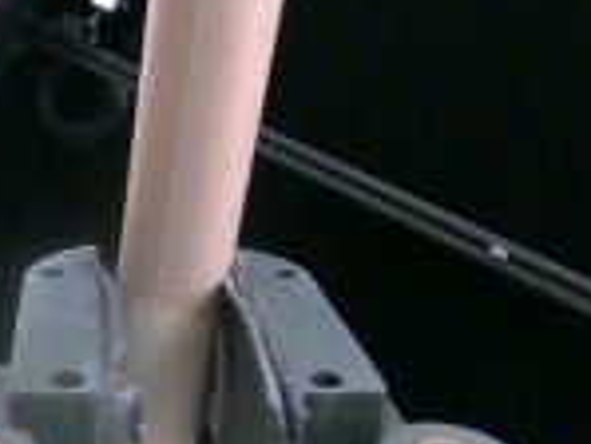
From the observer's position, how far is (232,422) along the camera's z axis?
0.320 ft

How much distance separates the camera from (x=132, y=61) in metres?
1.39

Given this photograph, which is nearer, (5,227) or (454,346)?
(454,346)

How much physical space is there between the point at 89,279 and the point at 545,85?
1.14m

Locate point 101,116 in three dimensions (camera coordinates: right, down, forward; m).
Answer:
(-0.314, -0.173, 1.380)

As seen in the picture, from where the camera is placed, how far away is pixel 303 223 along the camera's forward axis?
1250mm

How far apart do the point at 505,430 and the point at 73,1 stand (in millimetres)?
901

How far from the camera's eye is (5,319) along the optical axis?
1.38m

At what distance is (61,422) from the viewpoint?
0.08m

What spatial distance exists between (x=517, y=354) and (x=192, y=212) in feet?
3.66

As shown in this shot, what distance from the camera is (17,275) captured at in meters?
1.39

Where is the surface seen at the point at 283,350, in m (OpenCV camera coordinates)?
(-0.001, 0.013, 0.088)

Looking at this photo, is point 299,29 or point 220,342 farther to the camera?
point 299,29

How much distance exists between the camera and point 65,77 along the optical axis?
1401mm

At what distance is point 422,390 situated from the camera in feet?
3.88

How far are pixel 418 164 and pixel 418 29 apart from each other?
18.0 centimetres

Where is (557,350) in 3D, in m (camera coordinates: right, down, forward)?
(0.308, 0.159, 1.149)

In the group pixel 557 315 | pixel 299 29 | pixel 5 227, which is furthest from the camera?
pixel 5 227

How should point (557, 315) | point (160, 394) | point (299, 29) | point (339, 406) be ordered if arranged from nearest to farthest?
1. point (339, 406)
2. point (160, 394)
3. point (557, 315)
4. point (299, 29)

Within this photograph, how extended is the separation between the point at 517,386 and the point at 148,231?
1117 millimetres

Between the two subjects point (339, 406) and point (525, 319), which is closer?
point (339, 406)

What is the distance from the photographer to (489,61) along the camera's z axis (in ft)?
3.94

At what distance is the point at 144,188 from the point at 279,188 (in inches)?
46.10
